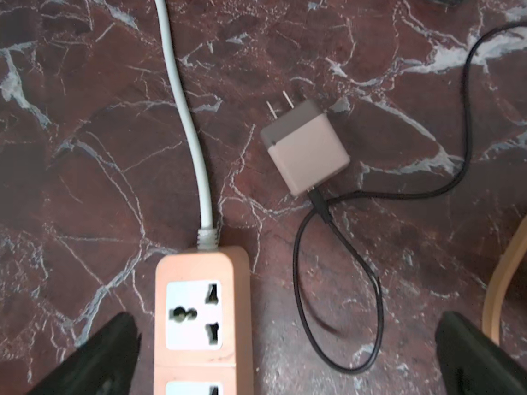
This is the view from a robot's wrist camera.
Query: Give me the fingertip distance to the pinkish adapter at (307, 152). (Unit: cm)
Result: 10.7 cm.
